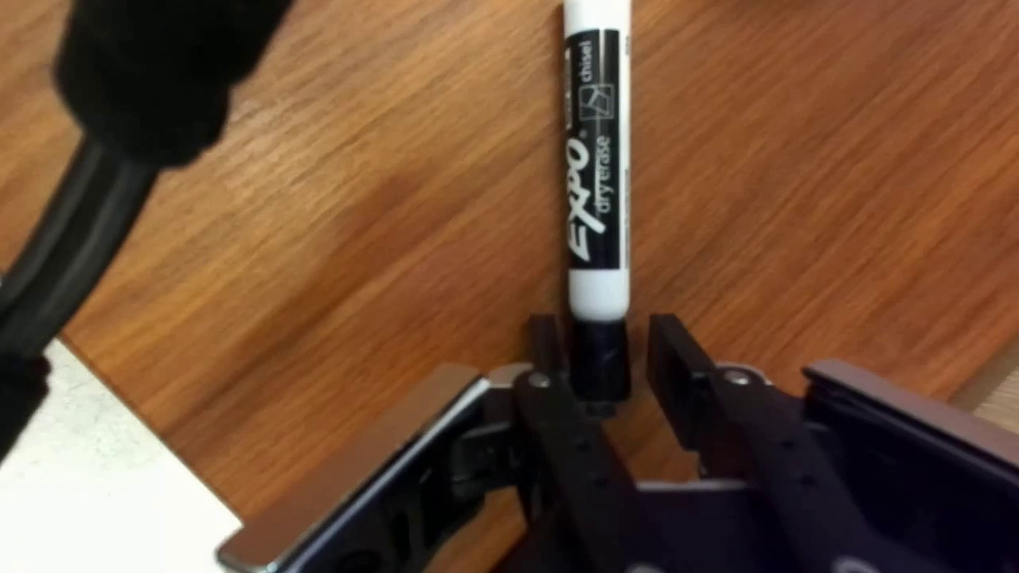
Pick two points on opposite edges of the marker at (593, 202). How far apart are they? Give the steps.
Actual span ≈ 1.7 cm
Opposite edges: (567, 202), (630, 202)
Apparent span = 630 − 567 = 63 px
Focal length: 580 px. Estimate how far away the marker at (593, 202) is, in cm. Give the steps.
Distance from the camera = focal length × actual span ÷ apparent span = 580 × 1.7 ÷ 63 = 15.7 cm
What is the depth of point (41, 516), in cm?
15.5
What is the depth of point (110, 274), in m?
0.152
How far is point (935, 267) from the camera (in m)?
0.192
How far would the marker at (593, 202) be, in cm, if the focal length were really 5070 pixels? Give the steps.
Distance from the camera = focal length × actual span ÷ apparent span = 5070 × 1.7 ÷ 63 = 136.8 cm
